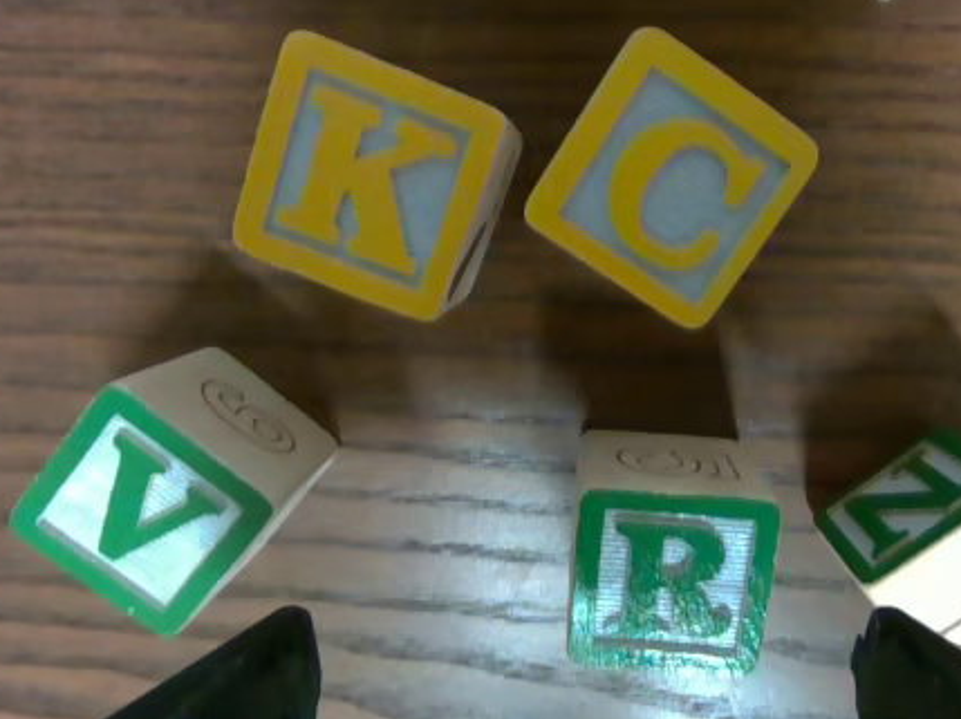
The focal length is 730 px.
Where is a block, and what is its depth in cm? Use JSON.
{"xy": [682, 166], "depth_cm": 9.5}
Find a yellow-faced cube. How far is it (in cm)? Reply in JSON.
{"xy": [384, 153], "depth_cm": 9.5}
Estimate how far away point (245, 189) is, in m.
0.10
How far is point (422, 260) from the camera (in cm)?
9.8
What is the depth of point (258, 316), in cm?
13.1
